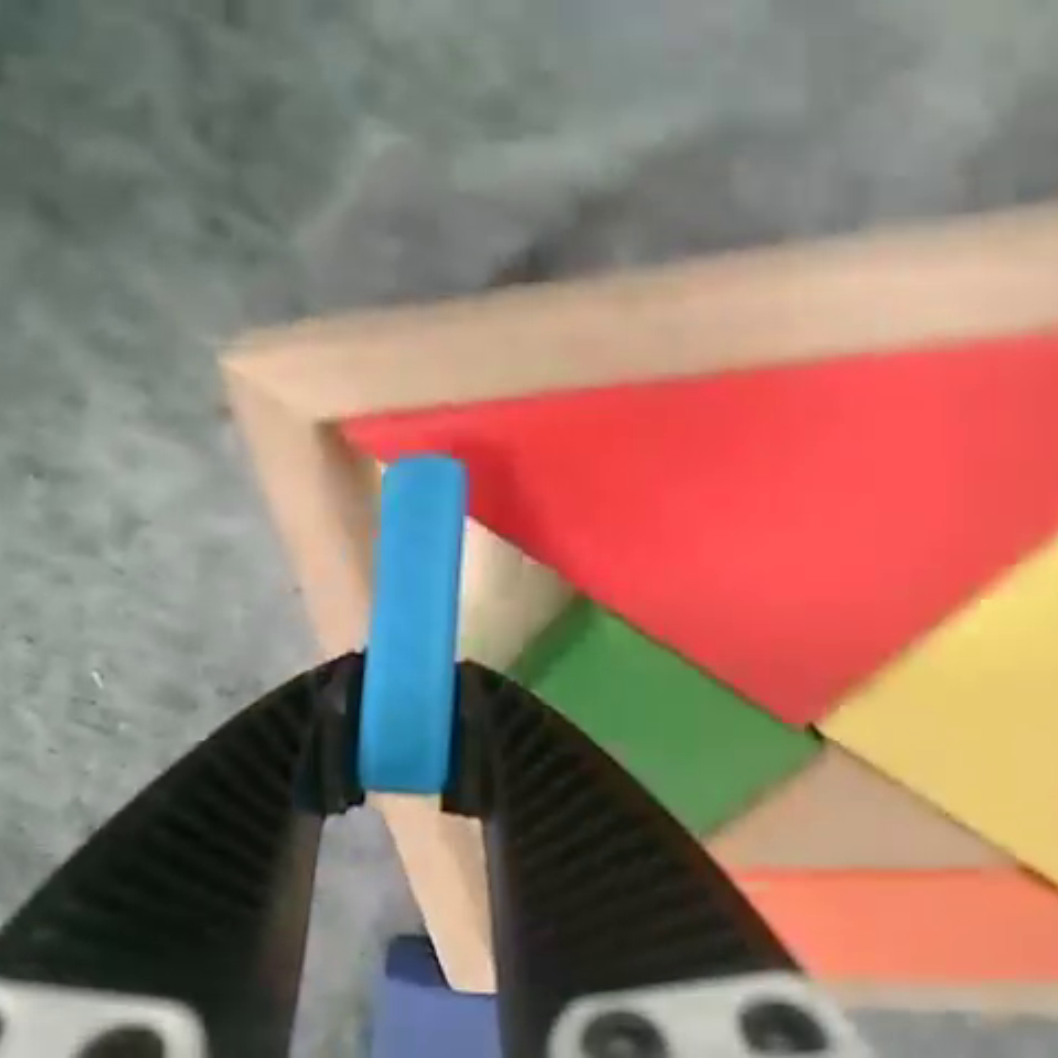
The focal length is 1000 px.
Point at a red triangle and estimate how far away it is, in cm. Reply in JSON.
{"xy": [783, 505], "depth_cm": 11.6}
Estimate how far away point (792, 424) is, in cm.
11.1
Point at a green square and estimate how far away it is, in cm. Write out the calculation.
Position in the image: (662, 717)
Edges: (559, 617), (765, 793)
Size in pixels = √((765 − 559)² + (793 − 617)²) = 271 px
Real size ≈ 3.8 cm
Depth = focal length × real size / size in pixels = 1000 × 3.8 / 271 = 14.0 cm
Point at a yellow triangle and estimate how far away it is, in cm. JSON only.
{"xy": [1026, 730], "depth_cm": 12.9}
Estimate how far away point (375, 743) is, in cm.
11.2
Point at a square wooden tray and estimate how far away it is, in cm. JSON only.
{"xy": [316, 497], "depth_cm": 13.1}
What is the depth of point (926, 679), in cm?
12.6
